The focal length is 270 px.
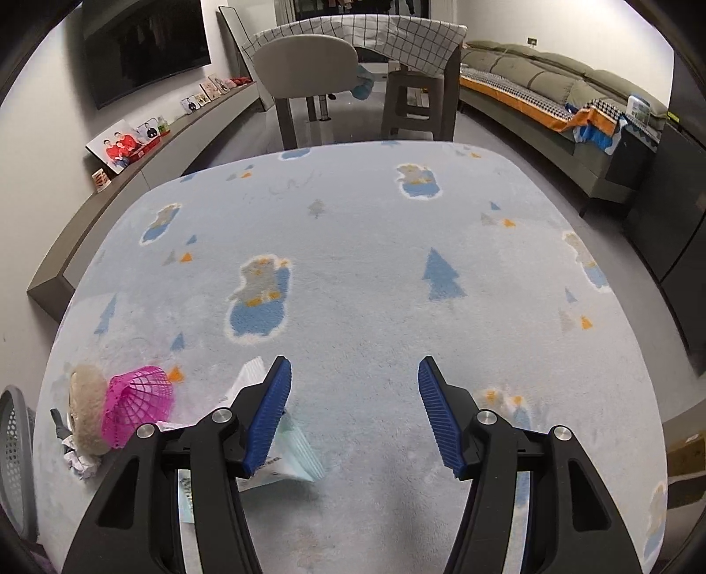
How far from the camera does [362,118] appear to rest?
186.0 cm

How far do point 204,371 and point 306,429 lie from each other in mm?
89

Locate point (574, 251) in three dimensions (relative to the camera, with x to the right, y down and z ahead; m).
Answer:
(0.247, -0.056, 0.226)

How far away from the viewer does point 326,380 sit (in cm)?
17.0

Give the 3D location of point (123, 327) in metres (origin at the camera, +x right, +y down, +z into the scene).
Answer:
(-0.234, 0.026, 0.201)

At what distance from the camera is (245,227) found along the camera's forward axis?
0.269m

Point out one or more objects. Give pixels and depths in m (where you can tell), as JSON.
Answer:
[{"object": "wrapper", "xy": [287, 455], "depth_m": 0.118}, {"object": "plush toy", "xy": [86, 408]}]

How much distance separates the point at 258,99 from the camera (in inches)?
84.16

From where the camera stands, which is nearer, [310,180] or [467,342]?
[467,342]

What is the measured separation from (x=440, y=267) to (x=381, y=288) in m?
0.055

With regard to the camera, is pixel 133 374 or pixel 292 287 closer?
pixel 133 374

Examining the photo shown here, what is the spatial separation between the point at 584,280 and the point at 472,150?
0.281m

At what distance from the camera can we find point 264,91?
2.217 metres

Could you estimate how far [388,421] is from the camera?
15.2 centimetres

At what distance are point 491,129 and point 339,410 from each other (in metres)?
2.354

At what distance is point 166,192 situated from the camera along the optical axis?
358mm

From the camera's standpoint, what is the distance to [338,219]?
0.867ft

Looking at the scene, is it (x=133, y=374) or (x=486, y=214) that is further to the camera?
(x=486, y=214)
